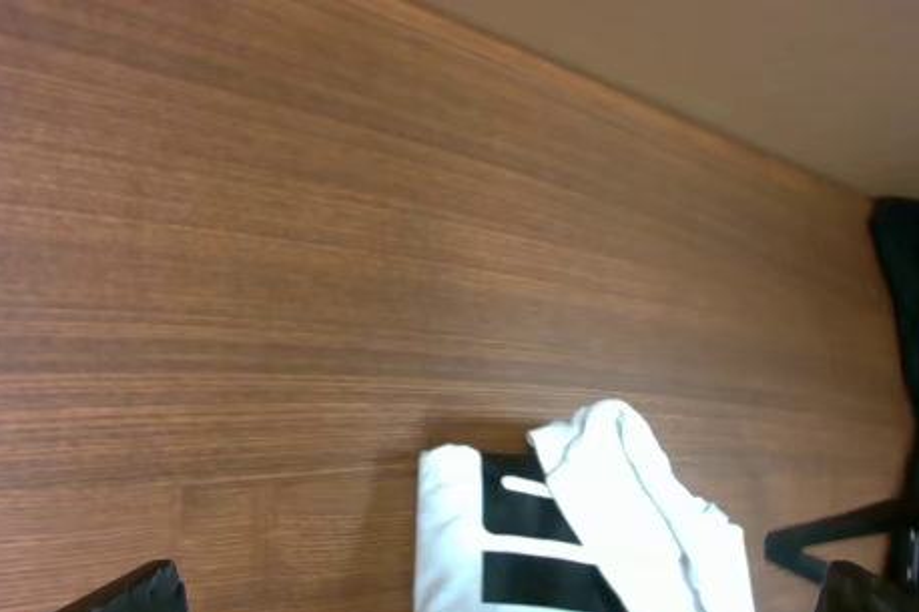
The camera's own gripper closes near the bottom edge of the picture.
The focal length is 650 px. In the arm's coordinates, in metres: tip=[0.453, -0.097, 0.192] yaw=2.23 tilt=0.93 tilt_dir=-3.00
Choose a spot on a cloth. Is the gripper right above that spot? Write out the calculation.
Cloth: at (588, 610)
Where the gripper would land: (218, 578)
Offset right in the image ≈ 0.150 m
Offset up in the image ≈ -0.012 m
Image right, in the arm's axes = (cos(yaw), sin(yaw)) = (cos(2.23), sin(2.23)) = (-0.612, 0.790)
Image up, in the arm's axes = (-sin(yaw), cos(yaw)) = (-0.790, -0.612)
Move = offset right * image right + offset up * image up = 0.150 * (-0.612, 0.790) + (-0.012) * (-0.790, -0.612) = (-0.082, 0.126) m
Target = tip + move = (0.453, -0.097) + (-0.082, 0.126) = (0.371, 0.029) m
Distance to move = sqrt((-0.082)^2 + 0.126^2) = 0.150 m
Lined up (within 0.02 m)? 0.150 >= 0.02, so no
